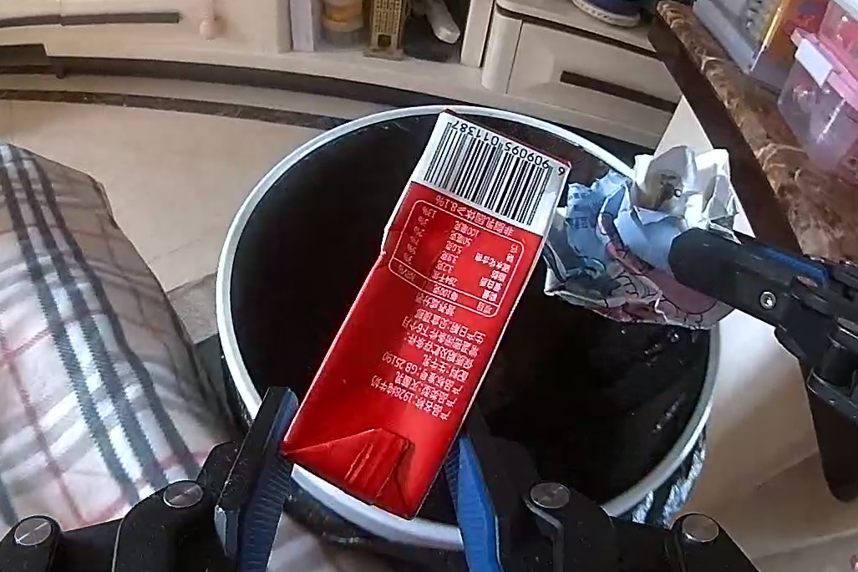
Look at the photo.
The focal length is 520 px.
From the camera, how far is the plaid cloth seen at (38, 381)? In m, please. Roughly 0.168 m.
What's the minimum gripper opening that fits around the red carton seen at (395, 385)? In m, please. Roughly 0.029 m.
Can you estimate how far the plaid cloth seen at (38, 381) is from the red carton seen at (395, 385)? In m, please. Roughly 0.151 m.
